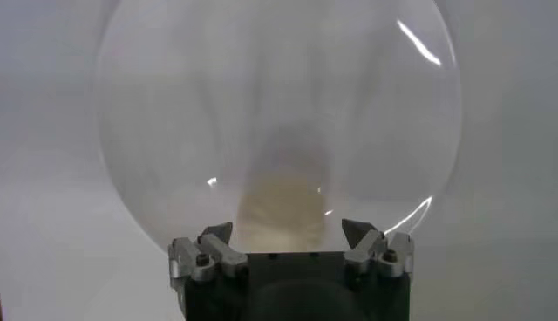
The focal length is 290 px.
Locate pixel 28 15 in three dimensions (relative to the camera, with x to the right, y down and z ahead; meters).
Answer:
(-0.211, -0.125, 0.238)

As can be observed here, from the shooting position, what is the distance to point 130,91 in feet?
0.780

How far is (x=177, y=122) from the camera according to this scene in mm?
251

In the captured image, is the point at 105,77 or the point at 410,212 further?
the point at 410,212

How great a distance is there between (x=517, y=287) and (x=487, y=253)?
0.189ft

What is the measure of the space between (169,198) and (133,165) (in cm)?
4.1

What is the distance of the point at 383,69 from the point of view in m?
0.267

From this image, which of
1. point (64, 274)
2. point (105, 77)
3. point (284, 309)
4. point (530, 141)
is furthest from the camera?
point (530, 141)

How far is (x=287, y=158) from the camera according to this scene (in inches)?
10.73

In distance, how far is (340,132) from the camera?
275 millimetres

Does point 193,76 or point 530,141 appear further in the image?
point 530,141

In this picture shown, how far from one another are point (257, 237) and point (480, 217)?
23.9 cm

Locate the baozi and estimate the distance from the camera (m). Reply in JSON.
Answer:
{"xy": [281, 208], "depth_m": 0.274}

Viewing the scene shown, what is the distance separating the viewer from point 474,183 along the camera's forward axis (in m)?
0.300

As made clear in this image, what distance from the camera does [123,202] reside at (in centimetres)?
24.4

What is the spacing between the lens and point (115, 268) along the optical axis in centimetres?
27.0

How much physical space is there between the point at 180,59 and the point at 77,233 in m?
0.184

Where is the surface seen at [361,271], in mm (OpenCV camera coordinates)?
(43, 56, 152)
